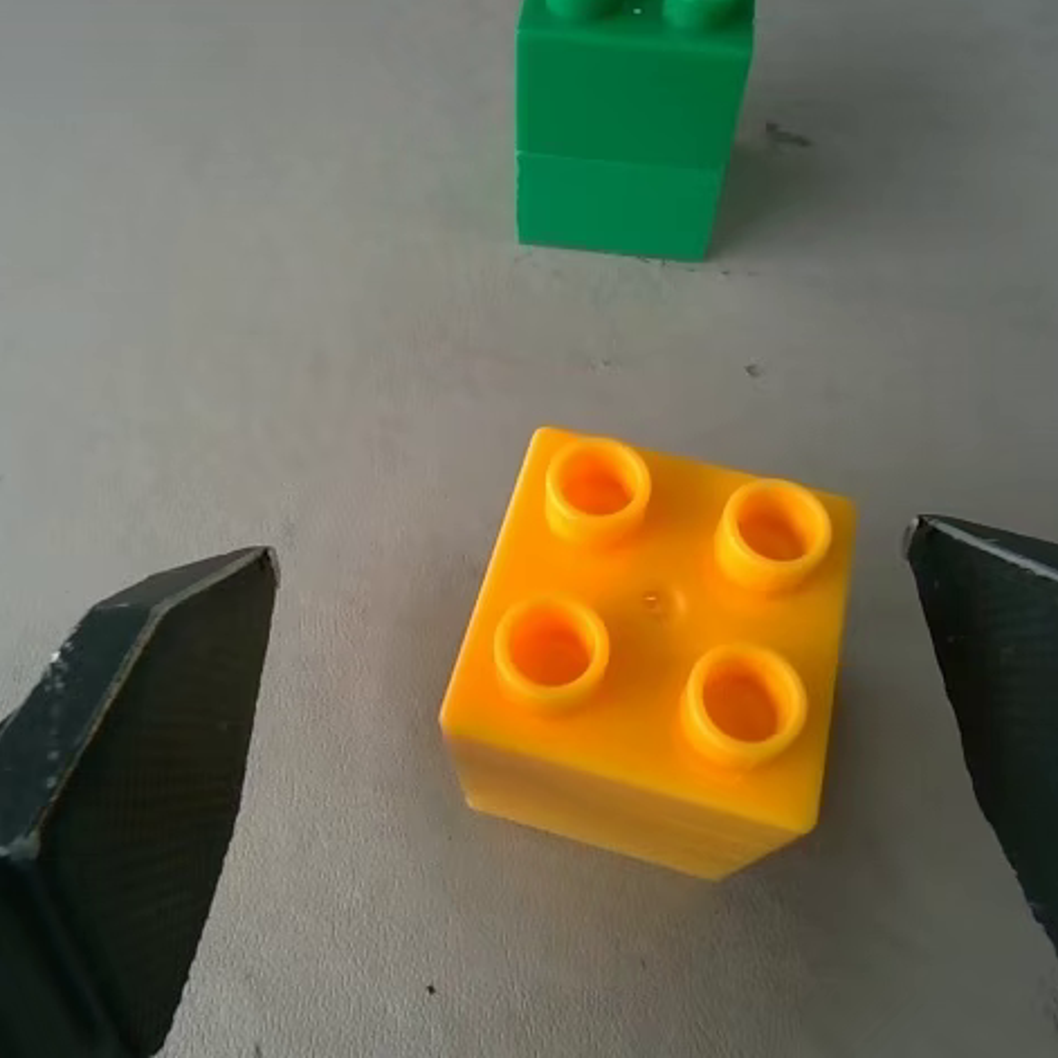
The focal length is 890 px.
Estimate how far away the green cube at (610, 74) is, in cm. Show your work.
Actual size ≈ 3.2 cm
Endpoints: (517, 74), (744, 74)
Apparent size = 744 - 517 = 227 px
Distance = focal length × actual size / apparent size = 890 × 3.2 / 227 = 12.5 cm
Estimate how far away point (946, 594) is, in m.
0.09
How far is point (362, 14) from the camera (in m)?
0.18
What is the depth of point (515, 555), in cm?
9.2
